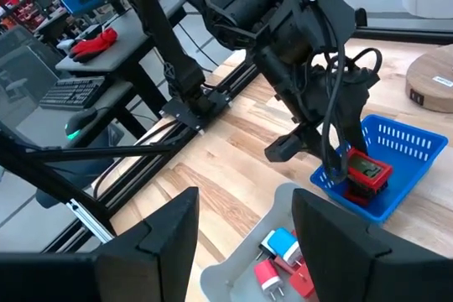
* **the pale grey tray at 229,283 vertical displacement from fingertip boresight, wrist camera (cm; positive means up):** -27
* **tool tip to the blue basket at 403,146 (cm):** 41
* **axial distance tip to the pale grey tray at 229,283 (cm):** 22
